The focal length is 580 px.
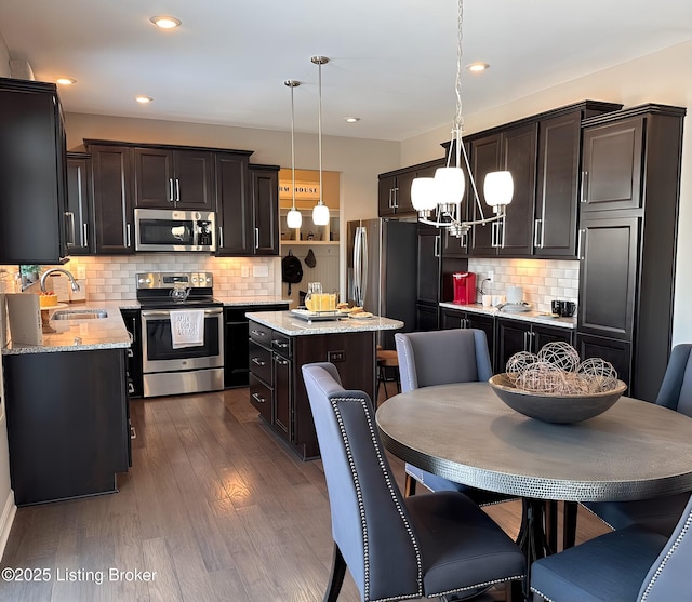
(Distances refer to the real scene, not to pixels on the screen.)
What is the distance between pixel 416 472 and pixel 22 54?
12.3 feet

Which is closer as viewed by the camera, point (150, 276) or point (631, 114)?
point (631, 114)

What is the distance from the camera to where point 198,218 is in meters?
5.75

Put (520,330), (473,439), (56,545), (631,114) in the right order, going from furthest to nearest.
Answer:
(520,330) > (631,114) > (56,545) > (473,439)

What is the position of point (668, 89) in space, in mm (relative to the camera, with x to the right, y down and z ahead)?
(2131, -1399, 3799)

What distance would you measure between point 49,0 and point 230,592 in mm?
3086

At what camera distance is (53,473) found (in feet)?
10.3

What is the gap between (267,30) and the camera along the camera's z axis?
3.51 m

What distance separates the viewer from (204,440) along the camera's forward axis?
4.17 metres

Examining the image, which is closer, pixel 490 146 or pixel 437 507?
pixel 437 507

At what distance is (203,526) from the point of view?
9.41 feet

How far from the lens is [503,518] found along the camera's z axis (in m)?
2.94

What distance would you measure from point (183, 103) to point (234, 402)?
2.77 metres

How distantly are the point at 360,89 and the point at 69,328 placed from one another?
115 inches

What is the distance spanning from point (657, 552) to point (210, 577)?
5.61ft

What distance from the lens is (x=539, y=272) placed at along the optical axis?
4.97m

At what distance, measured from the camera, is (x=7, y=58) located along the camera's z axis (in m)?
3.75

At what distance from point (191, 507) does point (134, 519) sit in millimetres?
292

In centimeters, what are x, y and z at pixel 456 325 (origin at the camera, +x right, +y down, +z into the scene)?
(103, 23, 536)

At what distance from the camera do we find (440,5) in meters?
3.13

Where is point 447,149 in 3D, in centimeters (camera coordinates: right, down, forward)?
(98, -147, 558)

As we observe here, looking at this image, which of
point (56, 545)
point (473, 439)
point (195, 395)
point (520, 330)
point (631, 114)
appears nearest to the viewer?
point (473, 439)
